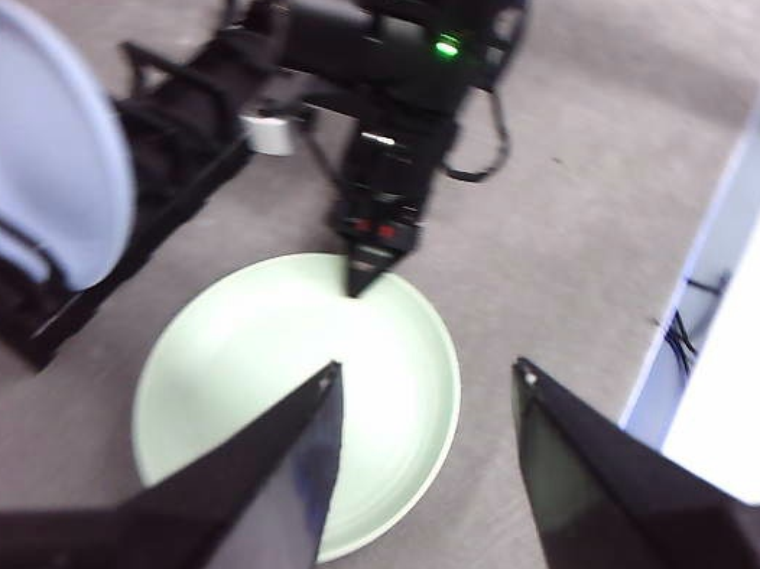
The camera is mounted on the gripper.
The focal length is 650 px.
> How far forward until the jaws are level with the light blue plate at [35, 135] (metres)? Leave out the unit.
0.323
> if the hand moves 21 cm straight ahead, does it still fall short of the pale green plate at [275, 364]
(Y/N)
Y
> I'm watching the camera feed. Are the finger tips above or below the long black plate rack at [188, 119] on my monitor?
below
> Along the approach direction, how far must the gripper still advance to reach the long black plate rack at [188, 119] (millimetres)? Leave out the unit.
390
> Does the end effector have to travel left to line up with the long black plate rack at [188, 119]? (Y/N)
Y
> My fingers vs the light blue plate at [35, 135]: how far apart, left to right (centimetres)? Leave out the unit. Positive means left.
26.1
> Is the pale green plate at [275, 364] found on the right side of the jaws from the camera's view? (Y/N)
N
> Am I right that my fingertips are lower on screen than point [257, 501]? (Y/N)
N
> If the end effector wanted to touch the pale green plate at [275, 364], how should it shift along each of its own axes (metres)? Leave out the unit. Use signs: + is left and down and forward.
[0.105, 0.159, 0.278]
